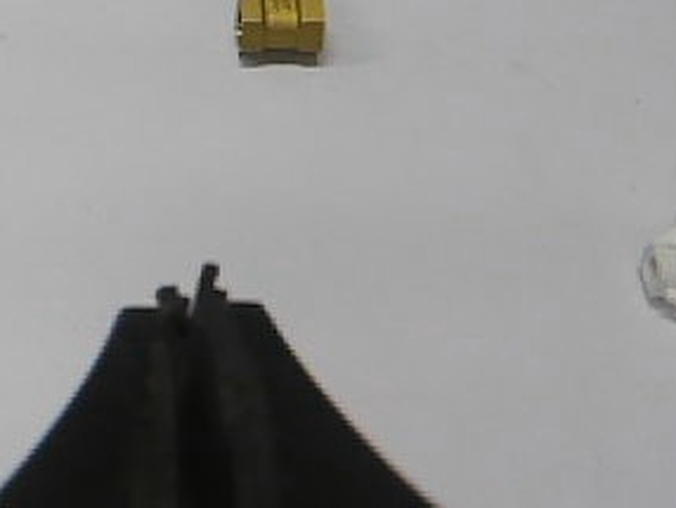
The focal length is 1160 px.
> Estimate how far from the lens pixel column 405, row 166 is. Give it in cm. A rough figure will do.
approx. 44 cm
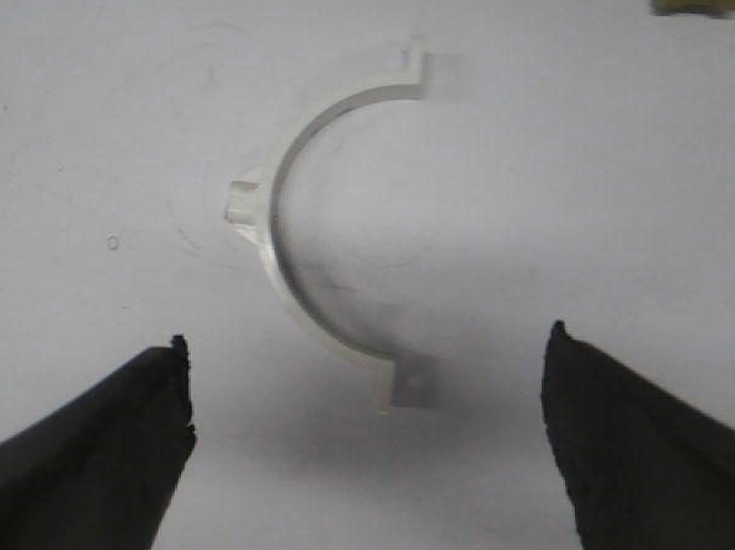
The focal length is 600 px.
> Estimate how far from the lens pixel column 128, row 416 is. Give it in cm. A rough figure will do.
approx. 9 cm
